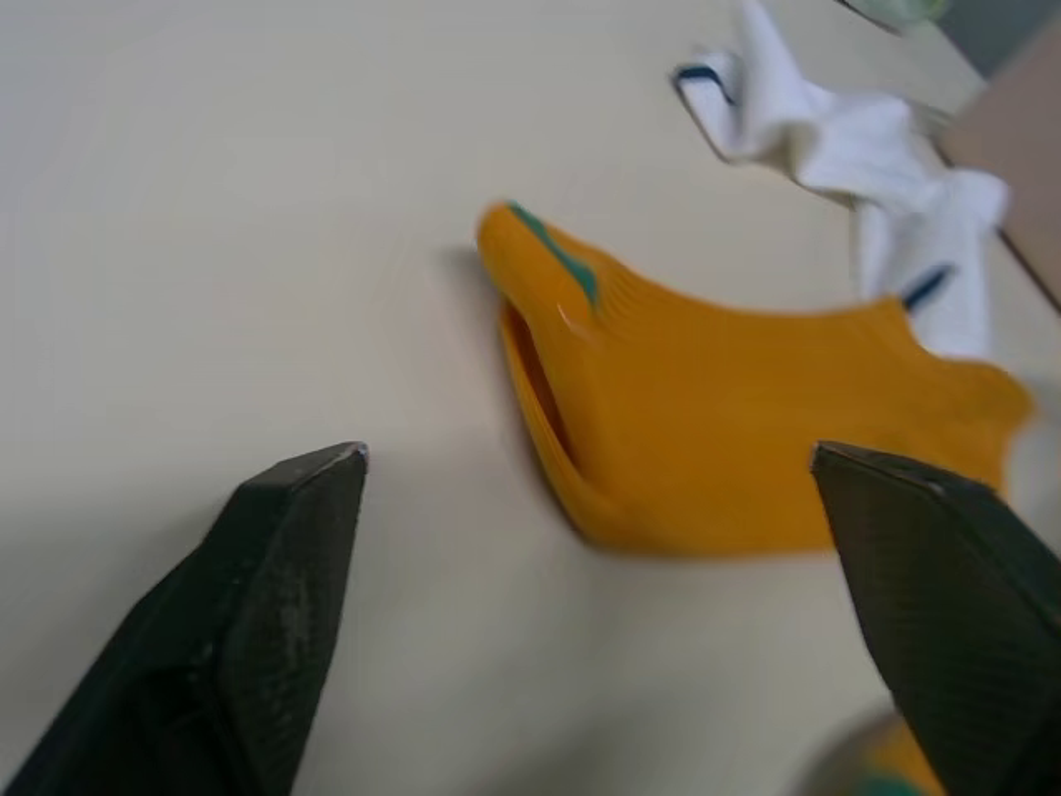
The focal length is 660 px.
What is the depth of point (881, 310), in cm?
23.9
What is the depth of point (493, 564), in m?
0.123
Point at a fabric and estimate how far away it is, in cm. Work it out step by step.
Position in the image: (922, 223)
Endpoints: (706, 55), (985, 282)
Size in pixels = sqrt((985 - 706)^2 + (282 - 55)^2) = 360 px
True size: about 16.2 cm
Distance = focal length * true size / size in pixels = 660 * 16.2 / 360 = 29.7 cm
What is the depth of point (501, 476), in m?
0.134
